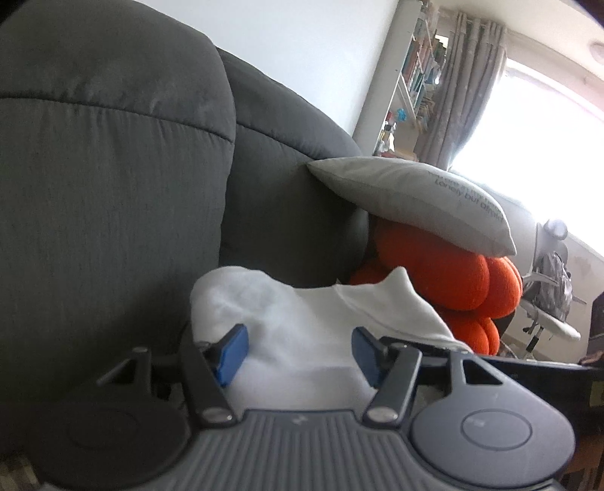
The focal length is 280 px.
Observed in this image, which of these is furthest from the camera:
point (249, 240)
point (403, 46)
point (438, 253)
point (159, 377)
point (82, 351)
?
point (403, 46)

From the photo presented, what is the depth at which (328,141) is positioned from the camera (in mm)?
562

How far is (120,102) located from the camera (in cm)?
18.2

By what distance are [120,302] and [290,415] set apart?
0.593 ft

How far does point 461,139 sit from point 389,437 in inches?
90.44

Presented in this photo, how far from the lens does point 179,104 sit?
0.242 meters

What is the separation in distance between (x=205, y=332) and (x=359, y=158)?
0.453 m

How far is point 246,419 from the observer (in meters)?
0.060

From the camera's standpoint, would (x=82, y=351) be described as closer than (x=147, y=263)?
Yes

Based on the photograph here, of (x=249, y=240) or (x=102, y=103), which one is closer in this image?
(x=102, y=103)

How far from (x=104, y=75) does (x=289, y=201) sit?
333mm

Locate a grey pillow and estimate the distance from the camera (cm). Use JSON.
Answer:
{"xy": [415, 196], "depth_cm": 42.8}

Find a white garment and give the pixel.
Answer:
(302, 320)

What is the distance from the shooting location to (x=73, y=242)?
14.9 centimetres

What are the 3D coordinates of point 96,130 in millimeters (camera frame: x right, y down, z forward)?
(-162, -110, 164)

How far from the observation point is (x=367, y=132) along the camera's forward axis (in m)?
1.182

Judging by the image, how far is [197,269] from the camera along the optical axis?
26.5 cm

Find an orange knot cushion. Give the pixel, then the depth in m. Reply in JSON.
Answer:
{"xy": [453, 278], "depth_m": 0.430}

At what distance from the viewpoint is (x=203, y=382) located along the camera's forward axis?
0.074 metres

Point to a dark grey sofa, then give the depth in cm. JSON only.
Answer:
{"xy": [113, 170], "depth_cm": 17.9}

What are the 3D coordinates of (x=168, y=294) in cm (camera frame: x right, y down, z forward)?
(-11.3, 2.3, 22.8)
